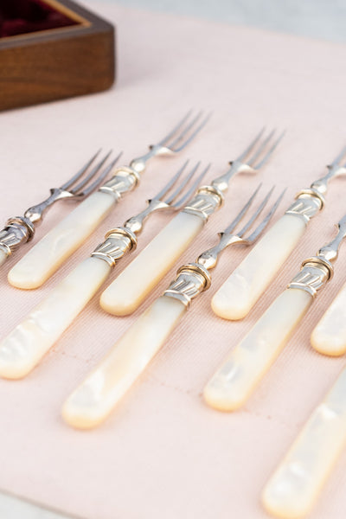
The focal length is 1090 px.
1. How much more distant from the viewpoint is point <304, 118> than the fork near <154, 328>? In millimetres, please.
202 millimetres
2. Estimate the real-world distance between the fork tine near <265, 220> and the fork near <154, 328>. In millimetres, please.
105 millimetres
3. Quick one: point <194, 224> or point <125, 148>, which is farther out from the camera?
point <125, 148>
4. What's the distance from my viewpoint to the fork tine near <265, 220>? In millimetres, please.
496 millimetres
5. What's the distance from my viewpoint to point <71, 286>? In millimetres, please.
434 millimetres
